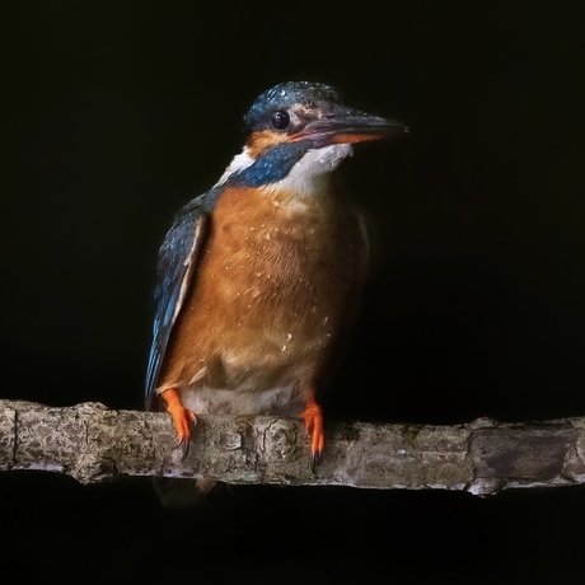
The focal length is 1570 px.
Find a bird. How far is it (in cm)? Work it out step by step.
Position in the image: (263, 268)
Opposite edges: (199, 490), (324, 85)
Apparent size = sqrt((324 - 199)^2 + (490 - 85)^2) = 424 px
Physical size ≈ 12.8 cm
Depth = focal length * physical size / apparent size = 1570 * 12.8 / 424 = 47.4 cm
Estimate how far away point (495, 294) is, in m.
0.52
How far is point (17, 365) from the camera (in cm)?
52.9
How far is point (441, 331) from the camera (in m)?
0.52
